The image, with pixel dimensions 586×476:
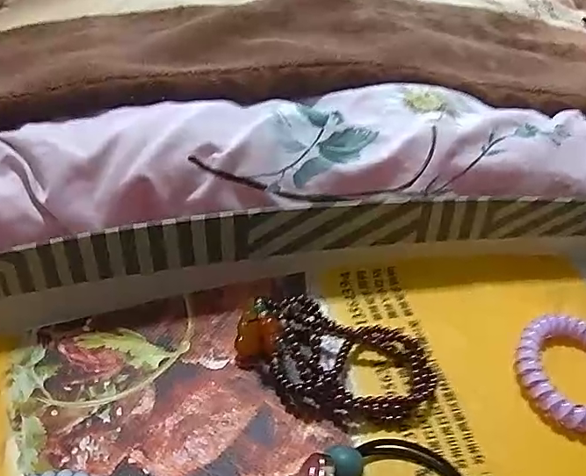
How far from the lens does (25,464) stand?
14.6cm

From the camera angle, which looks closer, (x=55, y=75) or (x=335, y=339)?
(x=335, y=339)

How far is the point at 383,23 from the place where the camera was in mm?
639

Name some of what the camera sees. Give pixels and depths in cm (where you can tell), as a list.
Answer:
- shallow tray [264,233]: 19.8 cm
- dark red bead bracelet [352,364]
- bed [264,153]: 39.8 cm
- teal bead [348,457]: 14.2 cm

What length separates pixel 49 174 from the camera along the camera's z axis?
14.69 inches

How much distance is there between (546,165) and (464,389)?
0.320 metres

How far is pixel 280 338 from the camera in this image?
0.183 m

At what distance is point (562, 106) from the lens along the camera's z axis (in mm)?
535

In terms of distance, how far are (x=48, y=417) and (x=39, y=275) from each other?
0.169 feet

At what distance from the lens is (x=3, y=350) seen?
0.180 meters

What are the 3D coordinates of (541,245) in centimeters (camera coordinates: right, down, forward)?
(11.2, -0.1, 22.9)

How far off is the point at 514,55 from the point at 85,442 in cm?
67.6

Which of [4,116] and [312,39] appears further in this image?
[312,39]

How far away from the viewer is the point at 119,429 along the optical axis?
0.158 meters

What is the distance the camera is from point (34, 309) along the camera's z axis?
187mm

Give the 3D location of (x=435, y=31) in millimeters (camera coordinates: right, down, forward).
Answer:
(177, -283, 667)

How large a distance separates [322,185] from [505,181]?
153mm

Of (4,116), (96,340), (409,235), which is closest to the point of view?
(96,340)
